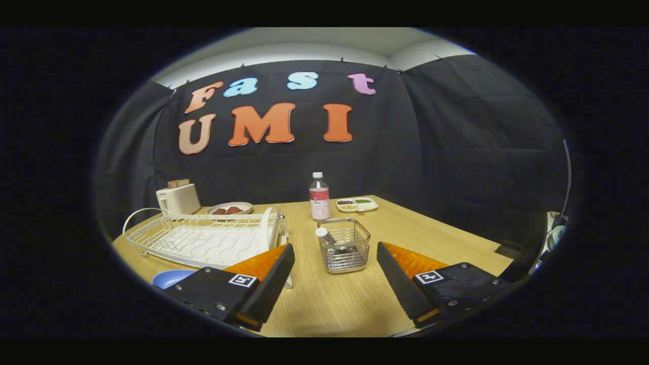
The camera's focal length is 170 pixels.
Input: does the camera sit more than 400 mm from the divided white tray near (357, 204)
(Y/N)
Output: Y
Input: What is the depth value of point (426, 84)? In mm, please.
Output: Roughly 724 mm.
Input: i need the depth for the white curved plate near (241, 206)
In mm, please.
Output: Roughly 686 mm from the viewpoint.
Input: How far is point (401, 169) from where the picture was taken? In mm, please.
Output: That's 907 mm.
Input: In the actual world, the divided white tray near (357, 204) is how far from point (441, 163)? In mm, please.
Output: About 628 mm, straight-line.
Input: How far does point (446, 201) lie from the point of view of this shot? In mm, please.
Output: Maybe 797 mm.
